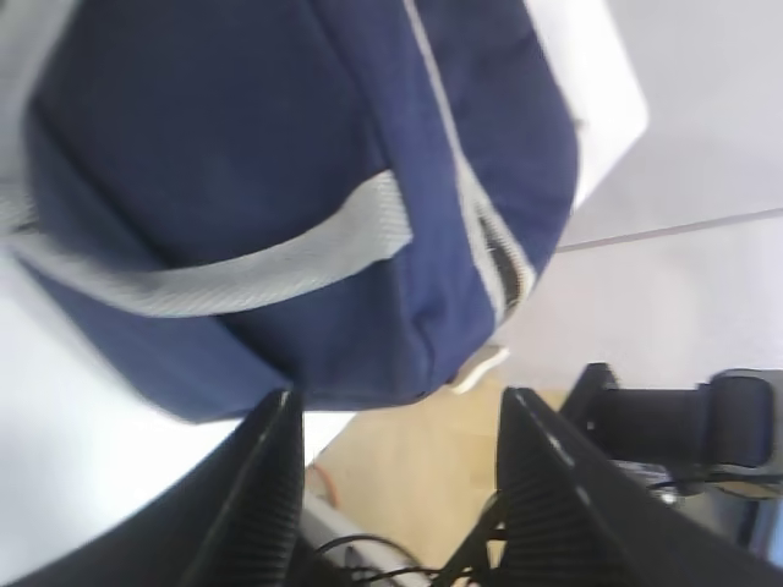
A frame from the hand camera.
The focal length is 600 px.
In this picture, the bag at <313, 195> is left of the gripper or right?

Left, judging by the image.

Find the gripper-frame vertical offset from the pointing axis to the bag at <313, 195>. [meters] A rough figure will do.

It's 0.03 meters up.

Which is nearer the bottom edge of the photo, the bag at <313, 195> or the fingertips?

The fingertips are nearer the bottom of the photo than the bag at <313, 195>.

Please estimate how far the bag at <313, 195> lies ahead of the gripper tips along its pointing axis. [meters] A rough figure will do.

0.07 meters ahead.

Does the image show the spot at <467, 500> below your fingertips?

Yes.

